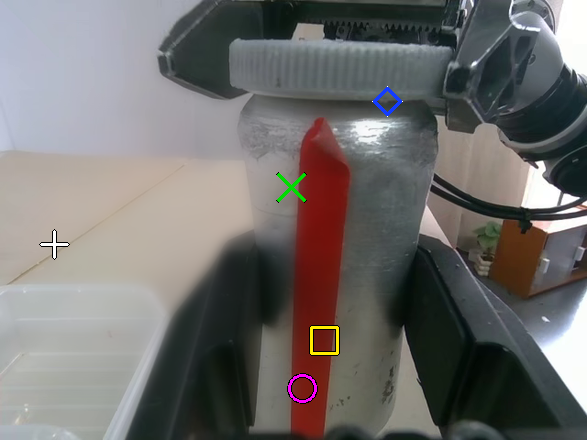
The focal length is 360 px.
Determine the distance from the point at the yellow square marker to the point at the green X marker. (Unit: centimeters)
Estimated: 3.4 centimetres.

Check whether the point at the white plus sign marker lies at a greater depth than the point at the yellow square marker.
yes

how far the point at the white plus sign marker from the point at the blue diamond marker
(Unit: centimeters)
It's about 44.8 centimetres.

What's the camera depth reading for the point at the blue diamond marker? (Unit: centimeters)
Estimated at 6.5 centimetres.

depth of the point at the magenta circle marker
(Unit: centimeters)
Somewhere near 8.3 centimetres.

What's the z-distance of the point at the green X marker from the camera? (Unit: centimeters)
I'd estimate 6.9 centimetres.

